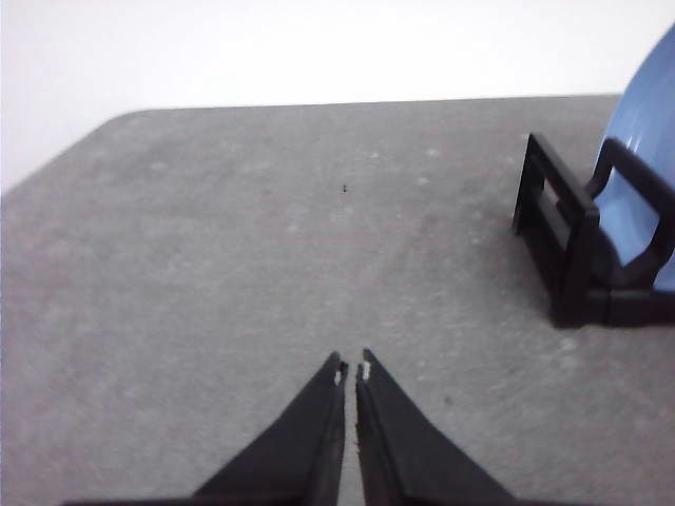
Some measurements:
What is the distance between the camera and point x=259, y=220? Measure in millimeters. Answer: 424 millimeters
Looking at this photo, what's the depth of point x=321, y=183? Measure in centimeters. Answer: 48 centimeters
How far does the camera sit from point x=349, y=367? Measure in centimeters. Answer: 11 centimeters
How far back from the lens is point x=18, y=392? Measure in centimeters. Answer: 27 centimeters
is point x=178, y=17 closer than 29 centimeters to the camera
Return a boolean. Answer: false
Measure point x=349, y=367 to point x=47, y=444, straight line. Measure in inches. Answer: 8 inches
